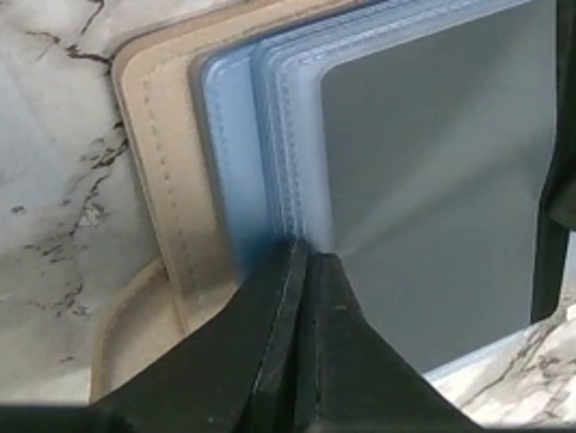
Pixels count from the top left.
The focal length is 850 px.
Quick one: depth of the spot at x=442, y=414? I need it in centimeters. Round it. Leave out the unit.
8
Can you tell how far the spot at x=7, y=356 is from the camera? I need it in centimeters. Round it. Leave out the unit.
15
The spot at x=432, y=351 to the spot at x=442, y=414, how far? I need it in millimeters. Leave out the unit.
106
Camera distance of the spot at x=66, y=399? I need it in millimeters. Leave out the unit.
158
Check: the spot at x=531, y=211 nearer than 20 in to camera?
yep
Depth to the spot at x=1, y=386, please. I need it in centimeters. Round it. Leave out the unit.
15
